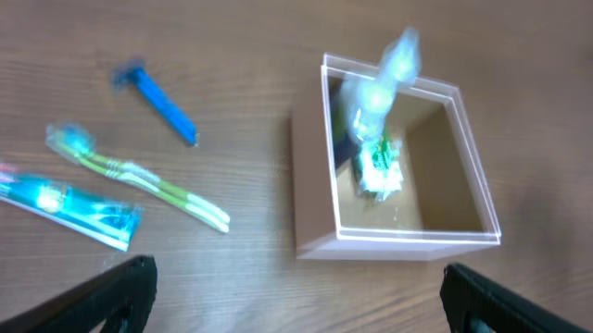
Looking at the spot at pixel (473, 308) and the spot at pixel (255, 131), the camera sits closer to the spot at pixel (473, 308).
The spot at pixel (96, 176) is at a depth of 29 cm.
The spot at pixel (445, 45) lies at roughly 61 cm from the camera.
